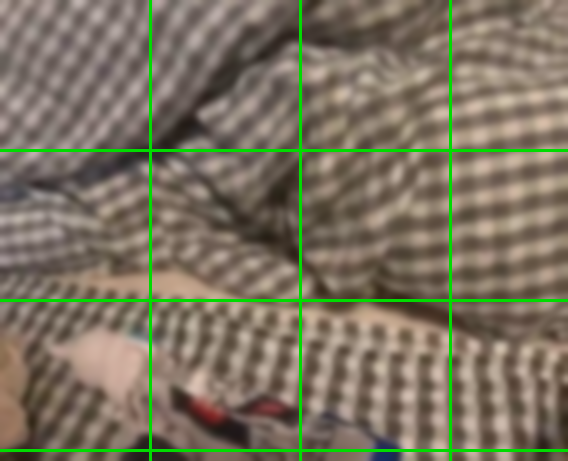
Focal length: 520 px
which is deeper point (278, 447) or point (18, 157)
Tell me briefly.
Probably point (18, 157).
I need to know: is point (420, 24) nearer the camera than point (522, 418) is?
No
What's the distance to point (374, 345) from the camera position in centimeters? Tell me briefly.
It's roughly 33.7 centimetres from the lens.
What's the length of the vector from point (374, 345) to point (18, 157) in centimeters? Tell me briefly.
~30.4 centimetres
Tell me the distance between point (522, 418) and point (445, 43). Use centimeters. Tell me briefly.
24.4 centimetres or so.
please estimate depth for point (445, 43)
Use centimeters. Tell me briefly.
About 32.1 centimetres.
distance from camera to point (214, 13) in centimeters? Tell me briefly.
30.4 centimetres, roughly.
